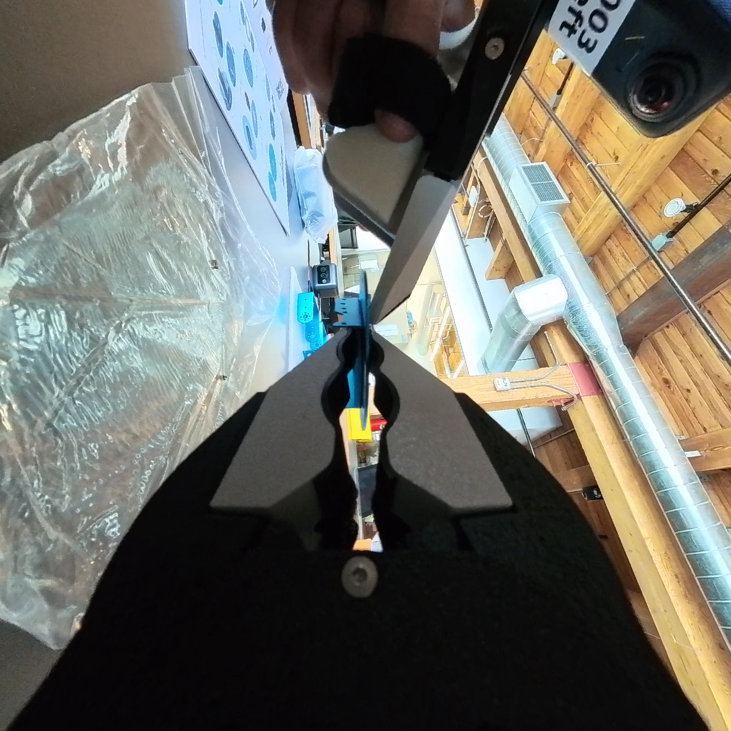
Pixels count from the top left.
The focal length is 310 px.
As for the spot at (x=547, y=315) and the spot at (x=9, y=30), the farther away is the spot at (x=547, y=315).
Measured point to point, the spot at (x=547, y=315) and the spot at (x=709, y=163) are 1404 mm apart.
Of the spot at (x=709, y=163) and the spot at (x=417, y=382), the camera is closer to the spot at (x=417, y=382).
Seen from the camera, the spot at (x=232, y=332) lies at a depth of 245 mm.
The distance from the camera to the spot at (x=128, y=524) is 124 mm.
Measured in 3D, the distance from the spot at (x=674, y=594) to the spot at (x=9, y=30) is 3388 mm.
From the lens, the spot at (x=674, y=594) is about 2072 mm away.
